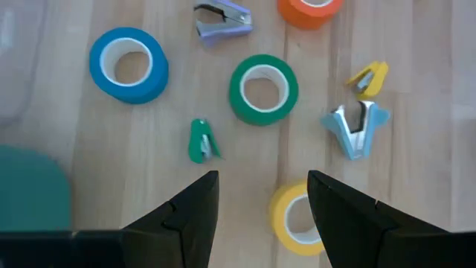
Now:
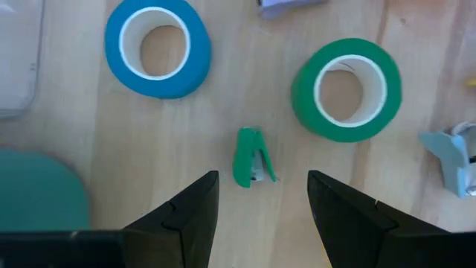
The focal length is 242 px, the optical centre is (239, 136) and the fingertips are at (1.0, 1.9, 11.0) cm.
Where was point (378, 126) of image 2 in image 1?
[286, 110]
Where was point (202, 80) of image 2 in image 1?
[163, 87]
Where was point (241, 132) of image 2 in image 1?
[193, 123]
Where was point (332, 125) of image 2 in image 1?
[256, 112]
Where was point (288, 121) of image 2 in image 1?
[229, 115]
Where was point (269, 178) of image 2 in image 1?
[217, 156]
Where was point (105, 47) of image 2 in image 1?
[90, 64]
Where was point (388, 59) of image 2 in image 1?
[287, 67]
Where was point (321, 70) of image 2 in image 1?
[244, 74]
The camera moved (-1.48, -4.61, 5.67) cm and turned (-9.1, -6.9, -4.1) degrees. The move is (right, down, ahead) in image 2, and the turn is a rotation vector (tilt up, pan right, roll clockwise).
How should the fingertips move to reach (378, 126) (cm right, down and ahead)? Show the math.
Same point in image 1: (286, 110)
Lens distortion: small
Corrected for the turn = (286, 110) rotated by (9.1, 6.9, 4.1) degrees = (322, 73)
Parallax in x = 322 − 378 = -56 px
Pixels from centre = 322 − 239 = 83 px
Depth = (focal length × move right − pixels from centre × move ahead) / parallax = (242 × (-1.48) − 83 × 5.67) / (-56) = (-358.16 − 470.61) / (-56) = -828.77 / (-56) = 14.8 cm
Right of the camera = (x − centre x) × depth / focal length = (378 − 239) × 14.8 / 242 = 8.5 cm
Down from the camera = (y − centre y) × depth / focal length = (126 − 136) × 14.8 / 242 = -0.6 cm
From the fingertips = (right, down, depth) − fingertips = (8.5, -0.6, 14.8) − (1.0, 1.9, 11.0) = (7.5, -2.5, 3.8) cm
Is that point where the fingertips would close? no
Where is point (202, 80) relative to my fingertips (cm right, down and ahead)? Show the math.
Same point in image 1: (163, 87)
Lens distortion: small
Corrected for the turn = (163, 87) rotated by (9.1, 6.9, 4.1) degrees = (196, 43)
Parallax in y = 43 − 80 = -37 px
Pixels from centre = 43 − 136 = -93 px
Depth = (focal length × move down − pixels from centre × move ahead) / parallax = (242 × (-4.61) − (-93) × 5.67) / (-37) = (-1115.62 − (-527.31)) / (-37) = -588.31 / (-37) = 15.9 cm
Right of the camera = (x − centre x) × depth / focal length = (202 − 239) × 15.9 / 242 = -2.4 cm
Down from the camera = (y − centre y) × depth / focal length = (80 − 136) × 15.9 / 242 = -3.7 cm
From the fingertips = (right, down, depth) − fingertips = (-2.4, -3.7, 15.9) − (1.0, 1.9, 11.0) = (-3.4, -5.6, 4.9) cm
Is that point where the fingertips would close? no
